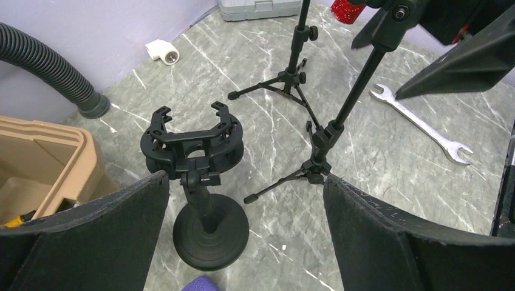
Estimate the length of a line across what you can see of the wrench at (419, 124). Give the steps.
Real size ≈ 19.4 cm
Opposite edges: (375, 91), (459, 153)
Size in the image = √((459 − 375)² + (153 − 91)²) = 104 px
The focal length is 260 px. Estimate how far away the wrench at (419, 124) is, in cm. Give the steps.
Depth = focal length × real size ÷ size in the image = 260 × 19.4 ÷ 104 = 48.5 cm
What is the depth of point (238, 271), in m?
0.364
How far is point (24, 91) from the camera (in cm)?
40.3
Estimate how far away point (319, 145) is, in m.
0.310
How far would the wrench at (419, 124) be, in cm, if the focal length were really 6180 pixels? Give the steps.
Depth = focal length × real size ÷ size in the image = 6180 × 19.4 ÷ 104 = 1152.8 cm
